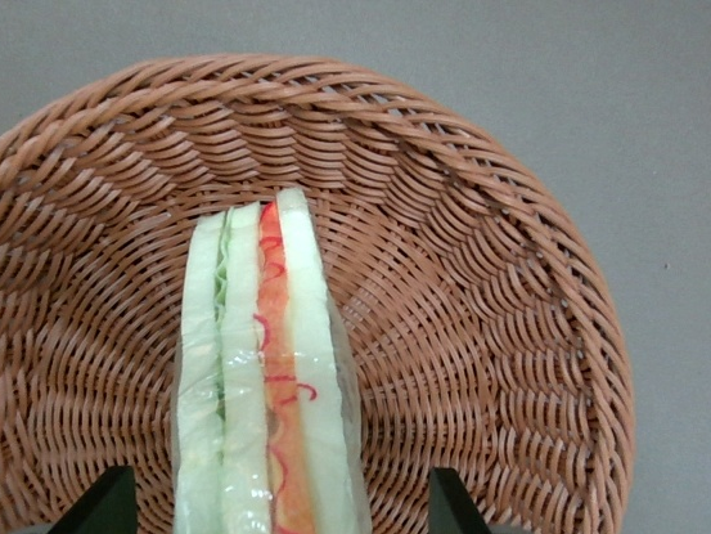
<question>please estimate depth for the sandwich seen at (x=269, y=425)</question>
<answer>5.3 in</answer>
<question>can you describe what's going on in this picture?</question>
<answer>a round brown wicker basket sits on a plain grey surface, with a sandwich in clear wrapping inside it. the sandwich has pale bread layers with green and orange-red fillings. two dark gripper tips poke in at the bottom edge, on either side of the sandwich.</answer>
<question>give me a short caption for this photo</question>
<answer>wrapped sandwich in a wicker basket</answer>
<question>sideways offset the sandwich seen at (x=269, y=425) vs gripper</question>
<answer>Left by 0.1 in</answer>
